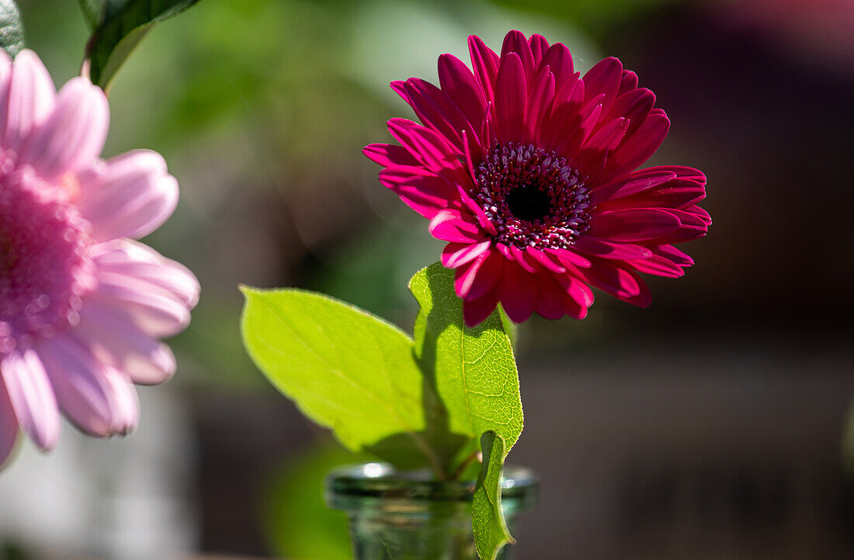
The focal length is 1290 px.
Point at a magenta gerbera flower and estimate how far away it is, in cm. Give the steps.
Location: (540, 179)
Edges: (392, 87), (689, 264)
Apparent span = sqrt((689 - 392)^2 + (264 - 87)^2) = 346 px
Real span ≈ 7.3 cm
Distance = focal length * real span / apparent span = 1290 * 7.3 / 346 = 27.2 cm
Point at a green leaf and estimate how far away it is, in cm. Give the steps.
Location: (341, 371)
Edges: (244, 287), (439, 464)
Apparent span = sqrt((439 - 244)^2 + (464 - 287)^2) = 263 px
Real span ≈ 6.5 cm
Distance = focal length * real span / apparent span = 1290 * 6.5 / 263 = 31.9 cm
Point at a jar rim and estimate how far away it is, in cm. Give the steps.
Location: (420, 483)
Edges: (326, 482), (538, 486)
Apparent span = sqrt((538 - 326)^2 + (486 - 482)^2) = 212 px
Real span ≈ 5.3 cm
Distance = focal length * real span / apparent span = 1290 * 5.3 / 212 = 32.2 cm
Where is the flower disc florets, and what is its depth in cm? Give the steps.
Location: (531, 197)
Edges: (484, 160), (579, 234)
Apparent span = sqrt((579 - 484)^2 + (234 - 160)^2) = 120 px
Real span ≈ 2.6 cm
Distance = focal length * real span / apparent span = 1290 * 2.6 / 120 = 27.9 cm
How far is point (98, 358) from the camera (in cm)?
25.6
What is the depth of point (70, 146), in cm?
25.4
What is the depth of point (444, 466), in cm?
31.8
